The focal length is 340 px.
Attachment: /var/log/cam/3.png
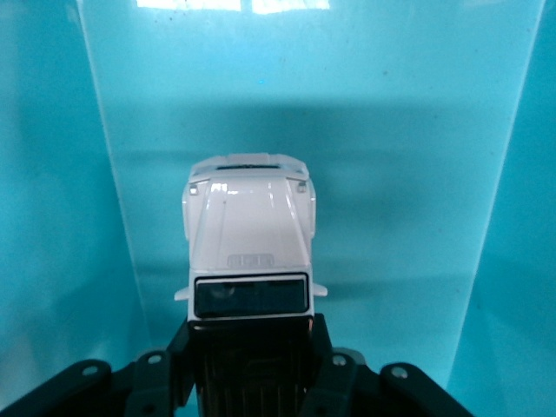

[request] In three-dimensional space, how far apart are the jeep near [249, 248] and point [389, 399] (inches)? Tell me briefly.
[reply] Roughly 2.6 inches in a straight line.
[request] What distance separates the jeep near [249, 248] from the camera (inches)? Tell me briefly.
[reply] The depth is 4.8 inches.
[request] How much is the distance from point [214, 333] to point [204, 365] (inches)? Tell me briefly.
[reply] I get 0.6 inches.
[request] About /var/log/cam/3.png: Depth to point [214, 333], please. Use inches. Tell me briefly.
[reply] It's 4.6 inches away.
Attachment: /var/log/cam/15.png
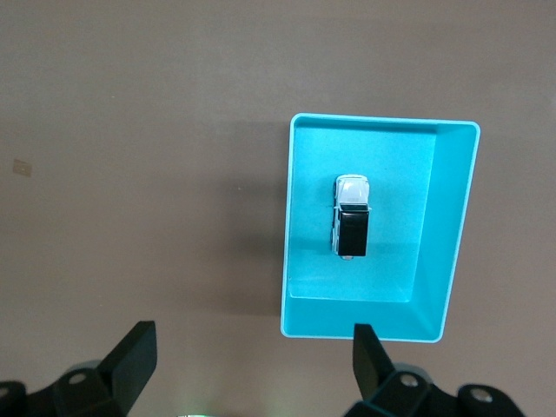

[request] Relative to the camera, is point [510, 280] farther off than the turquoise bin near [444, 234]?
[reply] yes
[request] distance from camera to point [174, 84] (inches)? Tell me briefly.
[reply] Somewhere near 19.9 inches.
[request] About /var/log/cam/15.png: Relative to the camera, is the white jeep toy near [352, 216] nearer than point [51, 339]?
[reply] yes
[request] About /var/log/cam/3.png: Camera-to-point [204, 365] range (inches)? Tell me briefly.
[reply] Somewhere near 4.8 inches.
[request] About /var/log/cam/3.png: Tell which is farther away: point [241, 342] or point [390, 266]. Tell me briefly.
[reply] It's point [390, 266].
